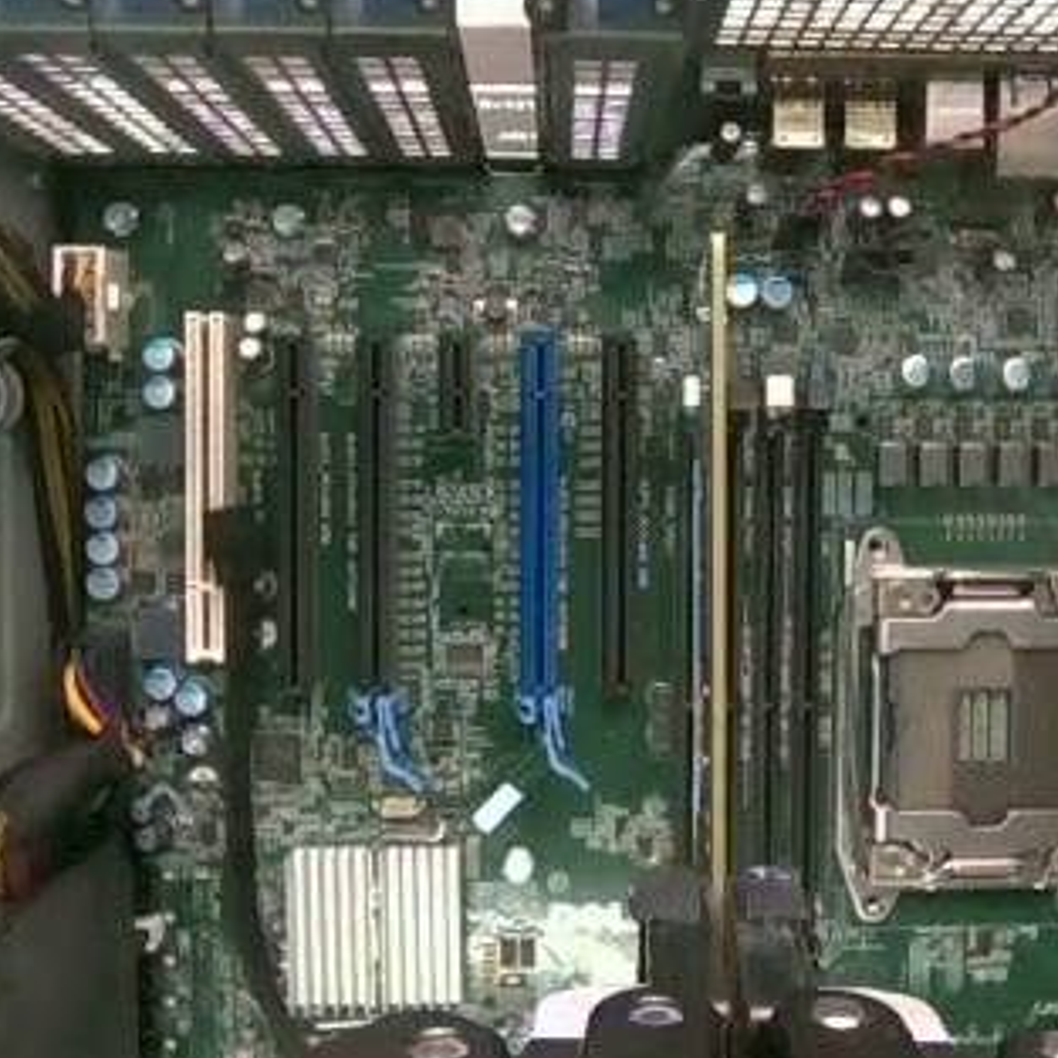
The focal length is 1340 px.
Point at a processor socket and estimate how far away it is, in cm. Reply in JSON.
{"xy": [978, 765], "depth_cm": 34.5}
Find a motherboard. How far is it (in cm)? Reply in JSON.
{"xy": [806, 505], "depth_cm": 34.2}
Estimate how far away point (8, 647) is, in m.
0.308
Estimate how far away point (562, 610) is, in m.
0.341
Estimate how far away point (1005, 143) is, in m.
0.313
